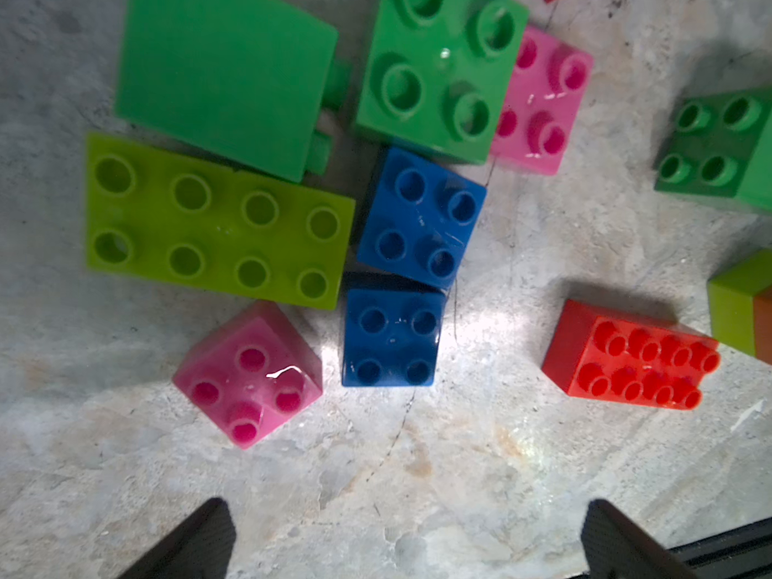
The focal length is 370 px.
Question: Which side edge, right or left, could the long red lego at (625, 358) reach only after the longer sideways trip?
Answer: Left.

Question: Which way, left or right in the camera's view, would the long red lego at (625, 358) move if kicked on the side turned toward the green brick at (190, 222)?
Answer: Right.

Question: Which way should I push the lime oblong brick at (769, 266) to get it closer to the green brick at (190, 222): left or right, from the camera's view?
Answer: Left.

Question: If the robot must leave behind whichever item appears nearer the top of the photo, which of the lime oblong brick at (769, 266) or the long red lego at (625, 358) does it take?
Answer: The long red lego.

Question: If you convert top-origin pixel y to y-up coordinates using y' = height - y, which has the smaller y', the lime oblong brick at (769, 266) or the long red lego at (625, 358)?
Answer: The long red lego.

Question: Would you be wrong to say the lime oblong brick at (769, 266) is in neither the centre nor the right of the picture?
Answer: Yes.

